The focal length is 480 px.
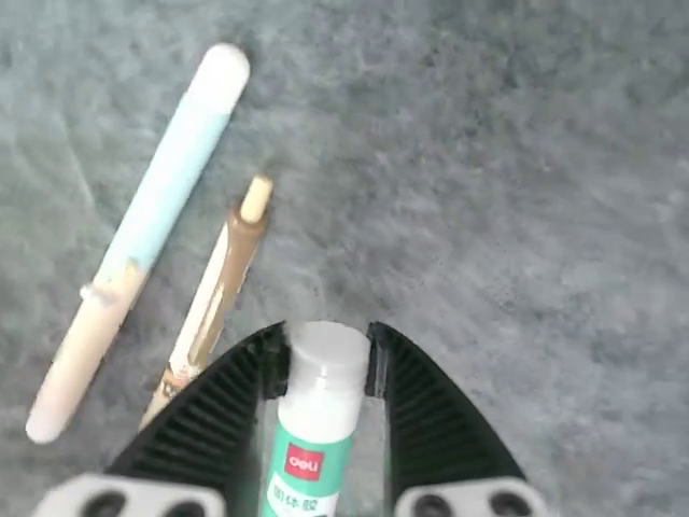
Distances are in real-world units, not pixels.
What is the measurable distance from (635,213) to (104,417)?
182 mm

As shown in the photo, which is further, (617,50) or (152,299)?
(152,299)

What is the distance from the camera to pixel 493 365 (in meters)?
0.154

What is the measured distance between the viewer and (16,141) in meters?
0.139

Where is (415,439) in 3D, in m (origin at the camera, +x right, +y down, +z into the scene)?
(0.011, 0.034, 0.091)

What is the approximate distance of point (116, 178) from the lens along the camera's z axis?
0.462 feet

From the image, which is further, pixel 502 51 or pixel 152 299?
pixel 152 299

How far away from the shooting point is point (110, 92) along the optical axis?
13.3cm

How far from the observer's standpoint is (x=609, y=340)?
5.85 inches

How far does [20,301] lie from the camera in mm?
157

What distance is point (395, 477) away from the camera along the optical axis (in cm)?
8.3

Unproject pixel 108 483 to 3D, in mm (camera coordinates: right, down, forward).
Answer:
(-38, 35, 75)

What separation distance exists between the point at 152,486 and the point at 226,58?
0.320 ft

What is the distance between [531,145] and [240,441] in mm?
102

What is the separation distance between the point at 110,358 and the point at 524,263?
0.136 metres

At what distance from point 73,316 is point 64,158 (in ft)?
0.166

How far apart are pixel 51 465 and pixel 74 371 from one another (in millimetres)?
55

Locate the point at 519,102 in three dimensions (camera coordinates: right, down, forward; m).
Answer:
(0.043, -0.041, 0.127)

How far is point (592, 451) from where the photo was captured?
0.163 meters

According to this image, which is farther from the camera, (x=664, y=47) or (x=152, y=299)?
(x=152, y=299)

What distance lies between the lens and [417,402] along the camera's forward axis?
10.1cm
